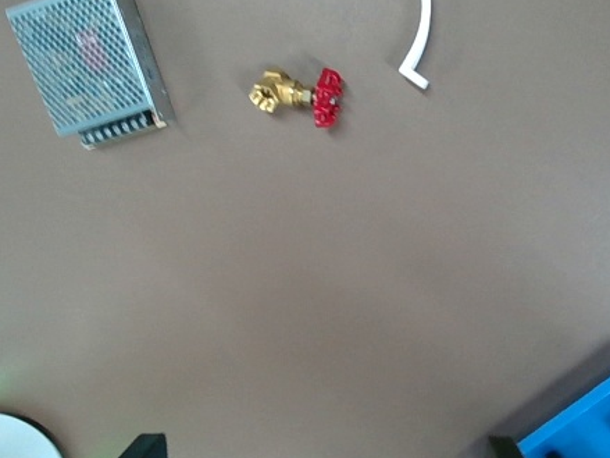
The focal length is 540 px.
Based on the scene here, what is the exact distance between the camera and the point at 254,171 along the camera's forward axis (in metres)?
0.534

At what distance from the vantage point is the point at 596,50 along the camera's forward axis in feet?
1.493

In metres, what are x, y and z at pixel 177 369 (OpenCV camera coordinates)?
(-0.140, 0.156, 0.604)

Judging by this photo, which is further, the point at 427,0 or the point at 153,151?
the point at 153,151

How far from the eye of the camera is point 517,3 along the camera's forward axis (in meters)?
0.458

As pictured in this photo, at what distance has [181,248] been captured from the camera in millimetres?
567

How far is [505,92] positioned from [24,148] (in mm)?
469

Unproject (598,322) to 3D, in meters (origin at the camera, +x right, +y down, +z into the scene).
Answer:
(0.296, 0.094, 0.512)

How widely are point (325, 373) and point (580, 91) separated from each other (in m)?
0.374

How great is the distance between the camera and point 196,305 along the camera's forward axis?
0.580 metres

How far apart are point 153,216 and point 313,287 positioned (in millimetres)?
176

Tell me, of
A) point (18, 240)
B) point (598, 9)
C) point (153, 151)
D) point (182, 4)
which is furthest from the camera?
point (18, 240)

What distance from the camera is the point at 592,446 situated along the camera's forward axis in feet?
1.779

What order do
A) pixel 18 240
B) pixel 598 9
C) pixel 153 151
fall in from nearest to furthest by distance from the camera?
pixel 598 9 → pixel 153 151 → pixel 18 240

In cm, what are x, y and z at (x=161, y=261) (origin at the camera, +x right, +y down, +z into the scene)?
(-14.7, 3.4, 57.4)

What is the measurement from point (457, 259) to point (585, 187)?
13.7 centimetres

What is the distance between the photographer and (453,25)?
47.1cm

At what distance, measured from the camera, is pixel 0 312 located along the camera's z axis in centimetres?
62.3

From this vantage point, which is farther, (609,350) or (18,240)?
(18,240)

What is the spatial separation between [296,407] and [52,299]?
29.0 cm

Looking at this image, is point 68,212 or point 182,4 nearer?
point 182,4

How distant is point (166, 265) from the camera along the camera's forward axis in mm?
574

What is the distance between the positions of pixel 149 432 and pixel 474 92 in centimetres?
51.6
